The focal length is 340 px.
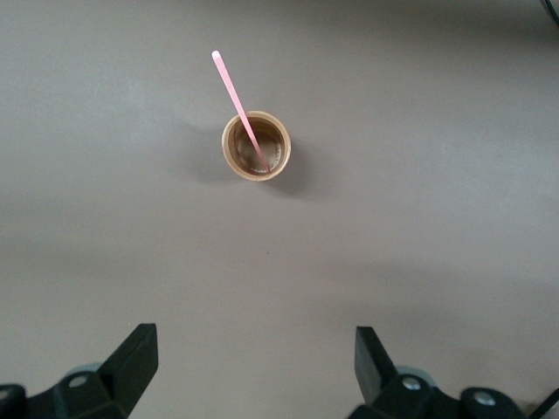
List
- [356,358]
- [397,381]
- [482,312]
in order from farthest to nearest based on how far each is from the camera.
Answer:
[482,312] → [356,358] → [397,381]

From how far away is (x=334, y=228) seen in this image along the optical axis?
0.54m

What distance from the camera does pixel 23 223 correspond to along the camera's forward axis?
53.6 cm

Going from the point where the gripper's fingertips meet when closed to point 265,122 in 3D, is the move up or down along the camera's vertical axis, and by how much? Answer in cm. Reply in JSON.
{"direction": "up", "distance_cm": 16.7}

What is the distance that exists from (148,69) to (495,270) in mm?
636

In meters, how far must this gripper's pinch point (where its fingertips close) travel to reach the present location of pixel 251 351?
0.44

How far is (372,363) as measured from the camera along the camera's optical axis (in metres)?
0.12

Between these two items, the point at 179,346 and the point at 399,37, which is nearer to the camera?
the point at 399,37

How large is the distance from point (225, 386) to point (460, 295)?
1.388 ft

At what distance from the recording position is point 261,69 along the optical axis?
509mm

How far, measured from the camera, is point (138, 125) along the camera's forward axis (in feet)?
1.70

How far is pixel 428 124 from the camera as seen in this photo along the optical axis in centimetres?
52.1

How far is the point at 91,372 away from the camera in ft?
0.36

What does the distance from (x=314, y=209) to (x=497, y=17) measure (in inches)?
15.62

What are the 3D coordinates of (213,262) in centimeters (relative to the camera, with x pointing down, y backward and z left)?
(8.3, -54.5, 11.0)

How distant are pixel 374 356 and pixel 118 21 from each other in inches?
22.70

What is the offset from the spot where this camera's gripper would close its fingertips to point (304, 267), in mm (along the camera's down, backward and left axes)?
(32, -383, -47)

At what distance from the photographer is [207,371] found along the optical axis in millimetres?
570

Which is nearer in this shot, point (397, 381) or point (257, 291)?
point (397, 381)

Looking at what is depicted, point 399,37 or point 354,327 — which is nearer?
point 399,37

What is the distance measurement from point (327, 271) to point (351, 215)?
0.10m

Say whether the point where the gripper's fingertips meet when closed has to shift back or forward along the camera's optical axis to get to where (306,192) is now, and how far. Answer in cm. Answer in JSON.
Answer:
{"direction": "forward", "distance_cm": 36.9}

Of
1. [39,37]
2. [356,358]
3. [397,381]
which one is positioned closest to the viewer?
[397,381]

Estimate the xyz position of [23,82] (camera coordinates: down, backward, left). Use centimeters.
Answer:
(-19.5, -50.9, 39.3)

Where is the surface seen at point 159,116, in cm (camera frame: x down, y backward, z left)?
(-14.5, -51.7, 18.8)

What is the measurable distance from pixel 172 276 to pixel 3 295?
0.28 metres

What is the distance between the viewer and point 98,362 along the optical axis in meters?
0.57
